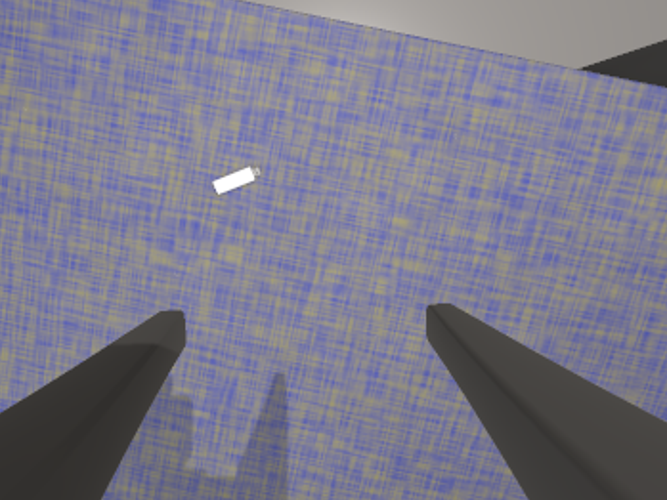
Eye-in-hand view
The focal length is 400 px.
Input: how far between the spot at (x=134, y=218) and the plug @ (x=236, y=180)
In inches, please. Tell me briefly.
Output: The segment joining the spot at (x=134, y=218) and the plug @ (x=236, y=180) has a length of 4.3 in.
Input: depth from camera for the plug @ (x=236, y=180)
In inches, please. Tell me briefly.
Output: Relative to the camera, the plug @ (x=236, y=180) sits at a depth of 14.4 in.
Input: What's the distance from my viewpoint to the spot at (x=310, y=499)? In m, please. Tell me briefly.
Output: The z-distance from the camera to the spot at (x=310, y=499) is 0.457 m.
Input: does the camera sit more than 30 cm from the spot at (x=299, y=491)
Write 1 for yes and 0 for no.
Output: 1
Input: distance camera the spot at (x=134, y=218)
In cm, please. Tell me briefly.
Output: From where the picture was taken, the spot at (x=134, y=218) is about 37.5 cm away.
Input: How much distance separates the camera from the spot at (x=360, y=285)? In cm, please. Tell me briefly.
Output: The estimated depth of the spot at (x=360, y=285) from the camera is 40.5 cm.
